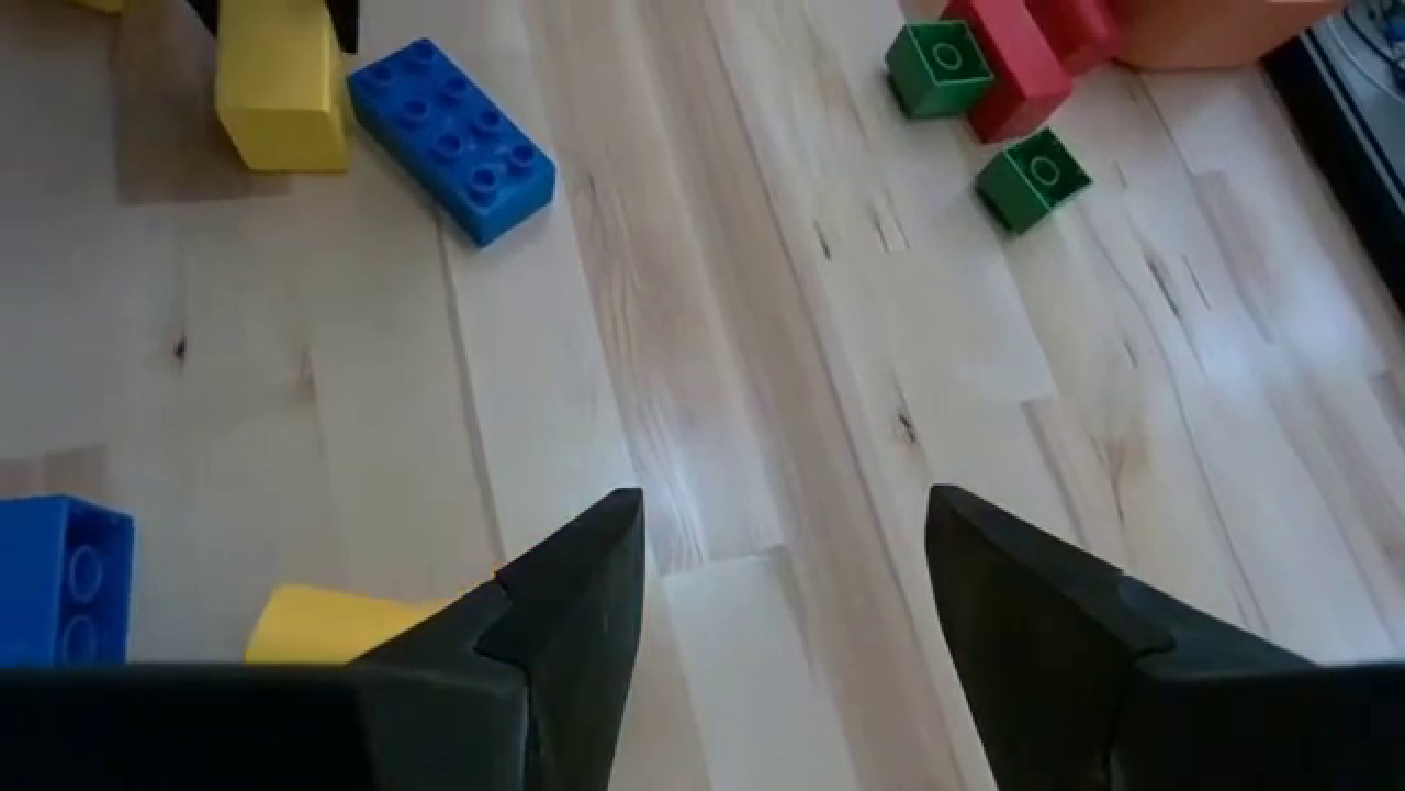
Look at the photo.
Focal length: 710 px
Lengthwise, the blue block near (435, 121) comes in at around 6.7 cm.
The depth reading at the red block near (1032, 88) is 29.3 cm.
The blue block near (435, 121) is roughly 3.6 cm across.
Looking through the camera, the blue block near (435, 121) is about 22.7 cm away.
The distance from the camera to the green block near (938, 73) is 29.8 cm.
